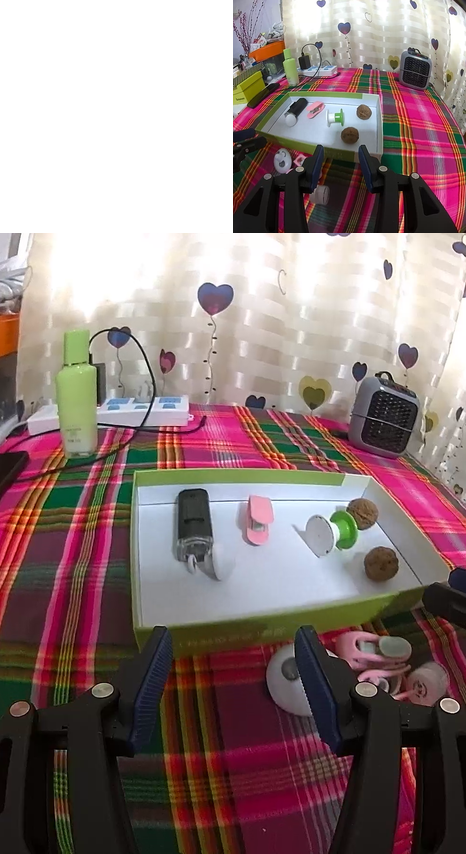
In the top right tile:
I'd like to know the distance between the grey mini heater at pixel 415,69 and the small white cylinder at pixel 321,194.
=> About 411 mm apart.
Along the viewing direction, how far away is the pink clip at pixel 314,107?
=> Roughly 228 mm from the viewpoint.
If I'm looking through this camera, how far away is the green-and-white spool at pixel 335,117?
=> Approximately 205 mm.
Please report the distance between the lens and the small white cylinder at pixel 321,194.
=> Around 102 mm.
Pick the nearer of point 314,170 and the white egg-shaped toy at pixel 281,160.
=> Point 314,170 is closer.
